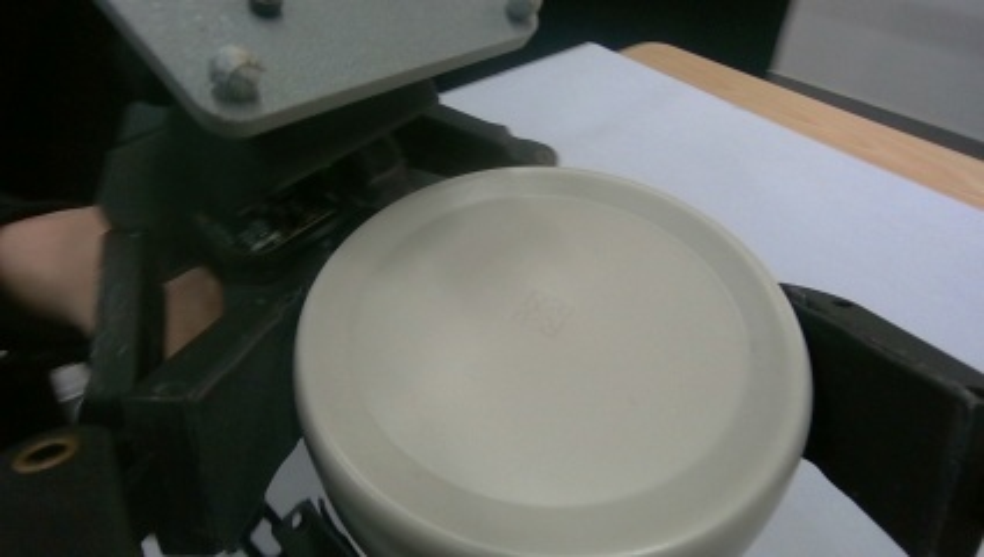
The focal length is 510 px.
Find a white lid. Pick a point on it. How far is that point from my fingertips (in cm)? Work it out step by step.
Where the fingertips would meet: at (531, 307), depth ≈ 11.2 cm
White lid: at (555, 367), depth ≈ 7.7 cm
Ahead = object depth − fingertip depth = 7.7 − 11.2 = -3.5 cm
Right of the fingertips ≈ 0.1 cm
Down from the fingertips ≈ 0.7 cm
Distance = √(ahead² + right² + down²) = √((-3.5)² + 0.1² + 0.7²) = 3.6 cm
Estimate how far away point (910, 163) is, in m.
0.398
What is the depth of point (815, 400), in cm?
8.1
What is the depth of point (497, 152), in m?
0.146
